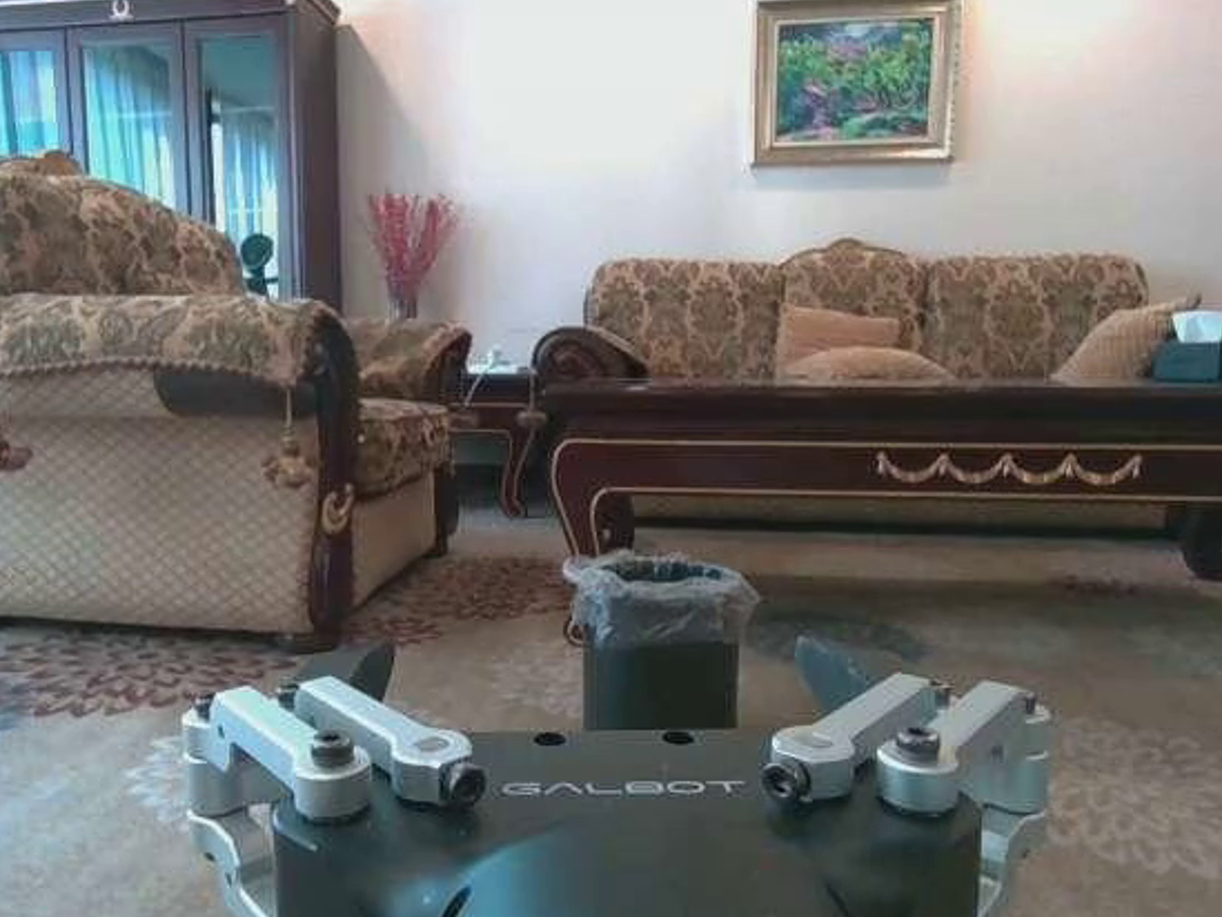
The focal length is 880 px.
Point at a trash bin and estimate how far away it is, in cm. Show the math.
Pixel: (662, 622)
Edge pixels: (582, 641), (740, 641)
Size in pixels = 740 - 582 = 158 px
True size: about 20.0 cm
Depth = focal length * true size / size in pixels = 880 * 20.0 / 158 = 111.4 cm
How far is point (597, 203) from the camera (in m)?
3.669
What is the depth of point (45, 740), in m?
1.265
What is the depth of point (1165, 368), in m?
1.831
